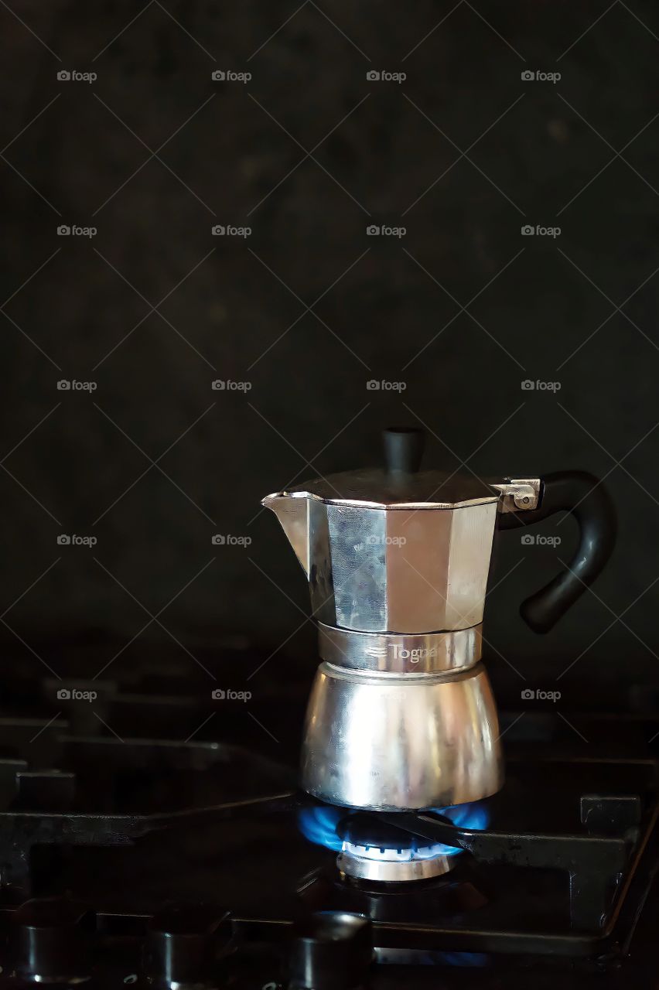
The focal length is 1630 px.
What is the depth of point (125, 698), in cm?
91.8
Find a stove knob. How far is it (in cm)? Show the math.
Position in the image: (53, 940)
Endpoints: (52, 982), (56, 897)
Apparent size = sqrt((56 - 52)**2 + (982 - 897)**2) = 85 px
Physical size ~ 3.4 cm
Depth = focal length * physical size / apparent size = 1630 * 3.4 / 85 = 65.2 cm
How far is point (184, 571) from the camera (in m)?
0.916
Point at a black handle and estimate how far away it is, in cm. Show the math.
Position in the image: (588, 551)
Endpoints: (546, 632), (584, 471)
Apparent size = sqrt((584 - 546)**2 + (632 - 471)**2) = 165 px
Physical size ~ 7.7 cm
Depth = focal length * physical size / apparent size = 1630 * 7.7 / 165 = 76.1 cm
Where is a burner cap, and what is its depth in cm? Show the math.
Position in the image: (387, 851)
Endpoints: (339, 837), (451, 867)
Apparent size = sqrt((451 - 339)**2 + (867 - 837)**2) = 116 px
Physical size ~ 5.1 cm
Depth = focal length * physical size / apparent size = 1630 * 5.1 / 116 = 71.7 cm
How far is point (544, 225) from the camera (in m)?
0.875
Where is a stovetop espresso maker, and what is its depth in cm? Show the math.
Position in the image: (418, 619)
Endpoints: (367, 806), (456, 473)
Apparent size = sqrt((456 - 367)**2 + (806 - 473)**2) = 345 px
Physical size ~ 15.4 cm
Depth = focal length * physical size / apparent size = 1630 * 15.4 / 345 = 72.8 cm
